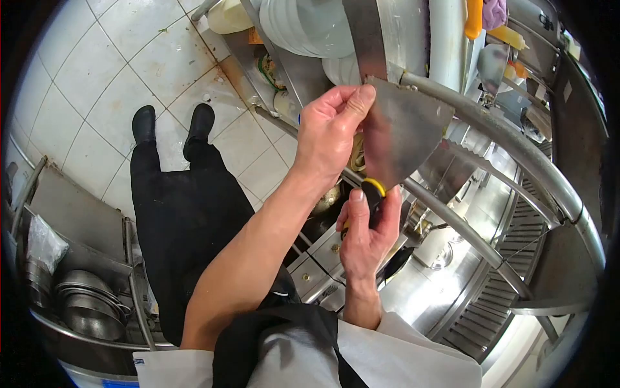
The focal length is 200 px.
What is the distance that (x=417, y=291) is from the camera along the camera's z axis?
179.0cm

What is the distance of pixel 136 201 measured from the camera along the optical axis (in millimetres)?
397

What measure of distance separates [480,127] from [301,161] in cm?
18.2

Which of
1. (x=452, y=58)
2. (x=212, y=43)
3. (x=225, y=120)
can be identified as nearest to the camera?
(x=452, y=58)

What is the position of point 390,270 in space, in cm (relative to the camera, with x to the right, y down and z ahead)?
(74.8, 78.1, 167.1)

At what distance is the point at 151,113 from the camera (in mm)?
586

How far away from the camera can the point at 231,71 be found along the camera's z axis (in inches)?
30.48

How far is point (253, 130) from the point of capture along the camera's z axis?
1.048 metres

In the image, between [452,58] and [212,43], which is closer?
[452,58]

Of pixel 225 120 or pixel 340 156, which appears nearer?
pixel 340 156

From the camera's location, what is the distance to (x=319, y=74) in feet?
1.526

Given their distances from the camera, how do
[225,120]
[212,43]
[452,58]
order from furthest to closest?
[225,120] > [212,43] > [452,58]

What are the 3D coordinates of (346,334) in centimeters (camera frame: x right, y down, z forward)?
(4.9, 20.5, 22.1)

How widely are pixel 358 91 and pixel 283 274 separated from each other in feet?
1.343

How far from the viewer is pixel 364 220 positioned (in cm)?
22.0

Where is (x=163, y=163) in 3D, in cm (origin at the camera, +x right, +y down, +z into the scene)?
(-71.4, -11.9, 76.0)

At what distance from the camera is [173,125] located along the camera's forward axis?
717mm

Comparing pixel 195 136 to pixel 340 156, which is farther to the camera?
pixel 195 136

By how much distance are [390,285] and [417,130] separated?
198.9 cm

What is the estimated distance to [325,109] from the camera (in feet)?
0.656

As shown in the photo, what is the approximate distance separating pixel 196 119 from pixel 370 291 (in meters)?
0.907

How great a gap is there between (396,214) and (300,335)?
197 millimetres

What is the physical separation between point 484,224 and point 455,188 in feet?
8.299
